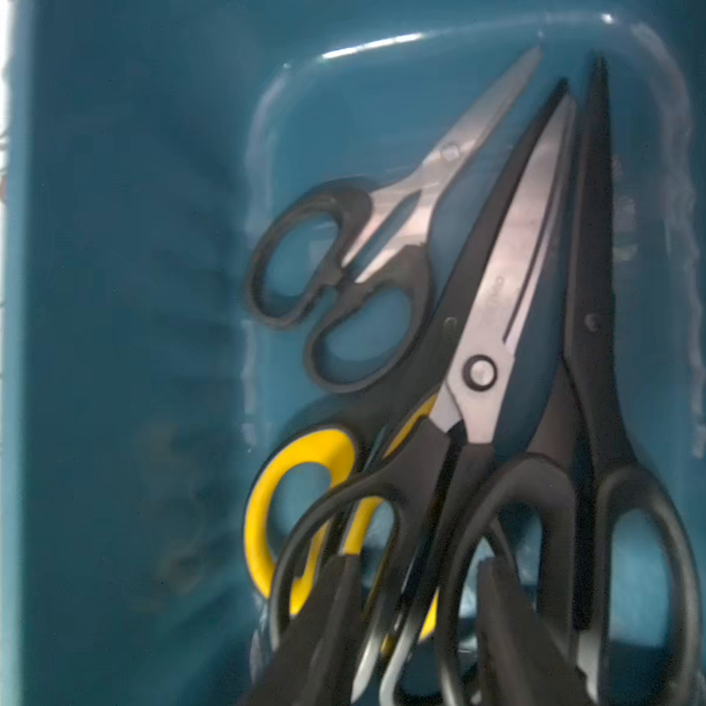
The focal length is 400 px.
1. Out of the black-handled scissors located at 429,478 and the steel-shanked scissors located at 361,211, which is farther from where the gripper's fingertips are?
the steel-shanked scissors
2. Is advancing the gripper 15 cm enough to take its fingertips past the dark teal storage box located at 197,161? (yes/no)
yes
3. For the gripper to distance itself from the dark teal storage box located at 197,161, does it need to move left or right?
right
